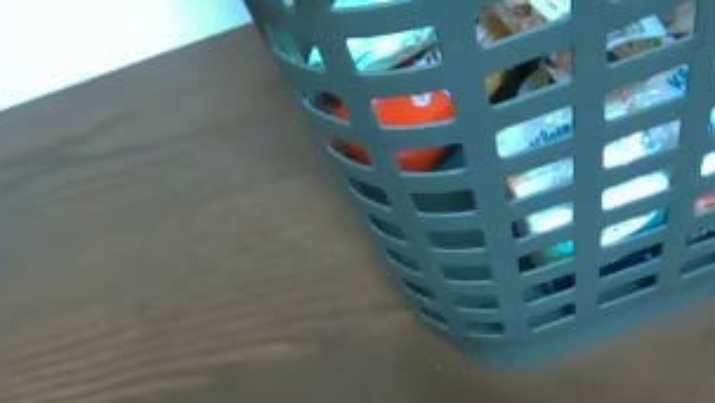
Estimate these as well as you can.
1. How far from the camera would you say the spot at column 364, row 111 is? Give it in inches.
9.2in
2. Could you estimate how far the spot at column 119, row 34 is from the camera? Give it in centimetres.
66.5cm
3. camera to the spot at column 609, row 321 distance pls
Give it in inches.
14.1in
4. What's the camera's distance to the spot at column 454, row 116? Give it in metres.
0.232m
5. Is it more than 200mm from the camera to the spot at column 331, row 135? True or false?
true
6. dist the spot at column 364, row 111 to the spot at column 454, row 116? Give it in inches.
1.1in
